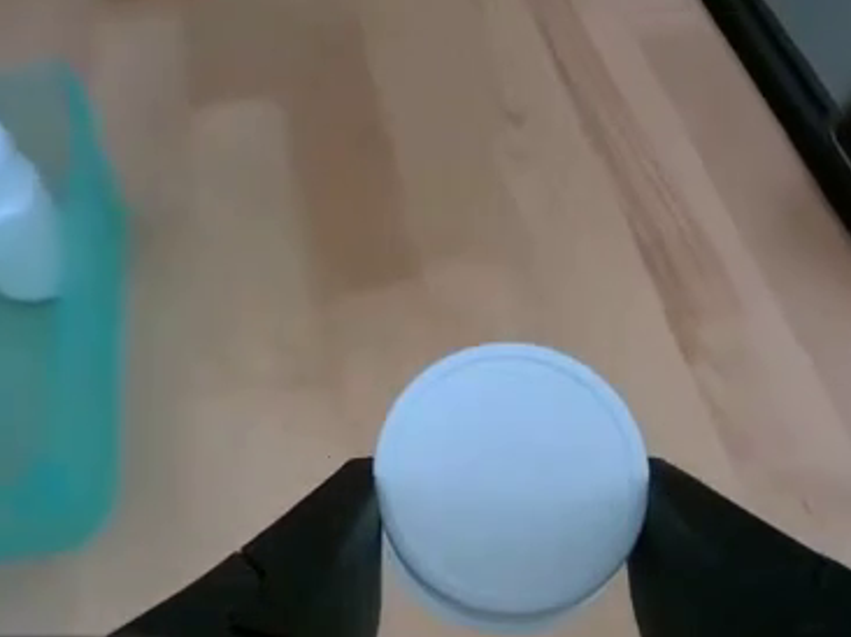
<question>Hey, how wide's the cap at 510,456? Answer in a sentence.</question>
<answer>The estimated width of the cap at 510,456 is 3.4 centimeters.</answer>
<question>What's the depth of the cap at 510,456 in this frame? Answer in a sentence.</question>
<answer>The cap at 510,456 lies at roughly 9.7 centimeters from the camera.</answer>
